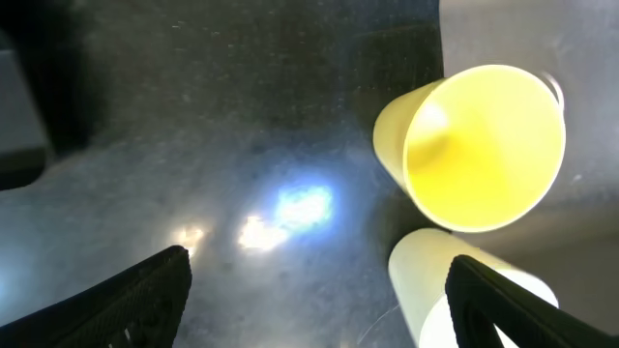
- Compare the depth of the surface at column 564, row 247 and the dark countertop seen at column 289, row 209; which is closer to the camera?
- The dark countertop seen at column 289, row 209
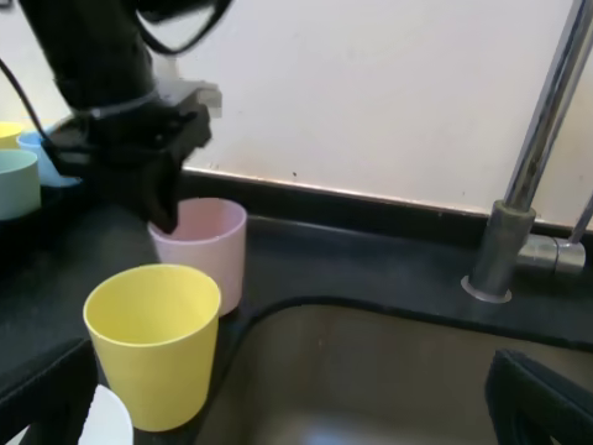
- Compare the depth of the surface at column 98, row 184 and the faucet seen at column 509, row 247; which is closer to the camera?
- The surface at column 98, row 184
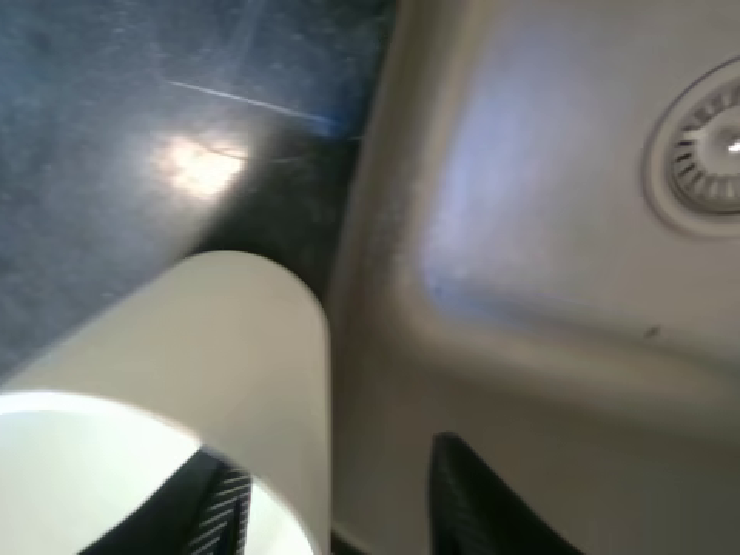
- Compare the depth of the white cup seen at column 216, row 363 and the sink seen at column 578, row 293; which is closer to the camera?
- The white cup
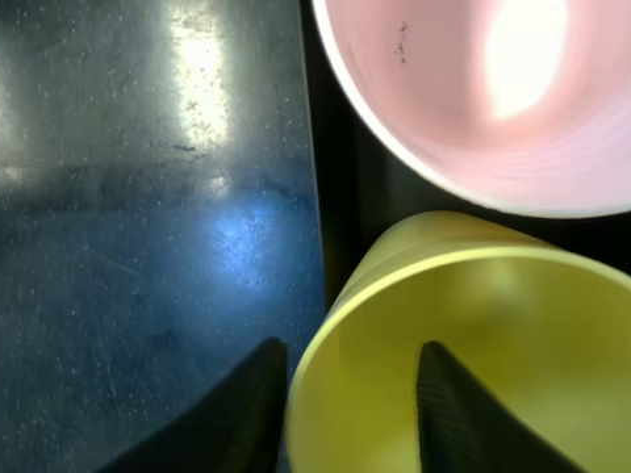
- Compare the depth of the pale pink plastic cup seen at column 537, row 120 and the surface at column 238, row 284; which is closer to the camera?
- The pale pink plastic cup seen at column 537, row 120
